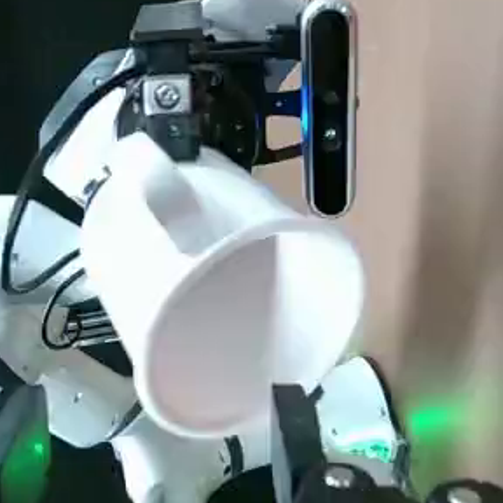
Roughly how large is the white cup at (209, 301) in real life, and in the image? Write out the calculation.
Actual size ≈ 14.4 cm
Opposite edges: (84, 223), (323, 373)
Size in the image = √((323 - 84)² + (373 - 223)²) = 282 px
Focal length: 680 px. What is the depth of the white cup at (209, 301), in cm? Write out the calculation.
Depth = focal length × actual size / size in the image = 680 × 14.4 / 282 = 34.7 cm
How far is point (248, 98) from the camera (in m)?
0.353
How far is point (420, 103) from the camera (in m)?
0.791
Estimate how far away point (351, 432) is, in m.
0.984
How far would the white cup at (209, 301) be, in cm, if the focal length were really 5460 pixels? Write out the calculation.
Depth = focal length × actual size / size in the image = 5460 × 14.4 / 282 = 278.8 cm
